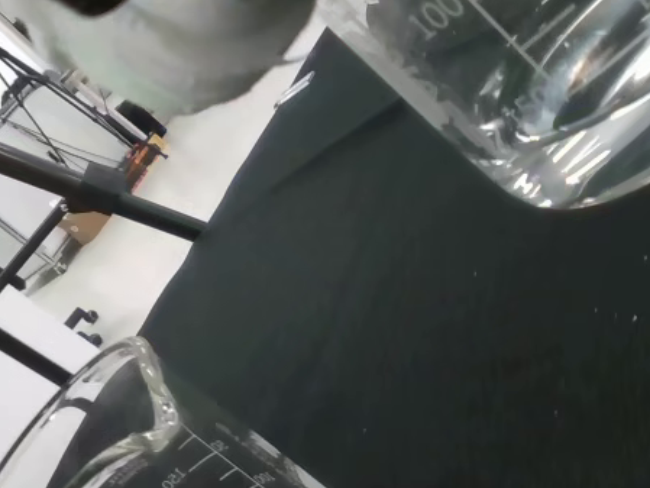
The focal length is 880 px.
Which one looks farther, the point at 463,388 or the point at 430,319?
the point at 430,319

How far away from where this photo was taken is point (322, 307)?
0.409 metres

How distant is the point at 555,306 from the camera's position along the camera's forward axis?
0.902ft

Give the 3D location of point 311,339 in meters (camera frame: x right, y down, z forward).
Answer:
(-0.006, 0.043, 0.393)

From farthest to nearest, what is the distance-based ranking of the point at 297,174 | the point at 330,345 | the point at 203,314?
the point at 297,174
the point at 203,314
the point at 330,345

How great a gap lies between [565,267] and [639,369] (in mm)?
62

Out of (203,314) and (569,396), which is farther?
(203,314)

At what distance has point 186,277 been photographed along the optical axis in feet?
2.045

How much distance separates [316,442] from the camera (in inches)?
12.82

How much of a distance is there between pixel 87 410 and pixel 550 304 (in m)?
0.142

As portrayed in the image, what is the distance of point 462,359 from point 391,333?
0.053 metres

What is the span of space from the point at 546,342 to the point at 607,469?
5.8 centimetres

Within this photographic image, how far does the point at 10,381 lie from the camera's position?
7.372ft

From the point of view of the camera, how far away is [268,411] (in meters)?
0.374

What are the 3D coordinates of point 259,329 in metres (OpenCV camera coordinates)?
(-0.033, 0.043, 0.447)

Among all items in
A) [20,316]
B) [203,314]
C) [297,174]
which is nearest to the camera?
[203,314]

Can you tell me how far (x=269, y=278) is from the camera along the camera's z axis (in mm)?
489

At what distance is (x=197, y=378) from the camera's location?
0.467 m

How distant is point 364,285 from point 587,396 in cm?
16.4

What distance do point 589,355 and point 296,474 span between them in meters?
0.088

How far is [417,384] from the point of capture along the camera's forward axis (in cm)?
30.2

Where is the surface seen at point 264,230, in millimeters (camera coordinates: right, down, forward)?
(-39, -8, 562)

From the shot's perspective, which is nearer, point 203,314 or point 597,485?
point 597,485
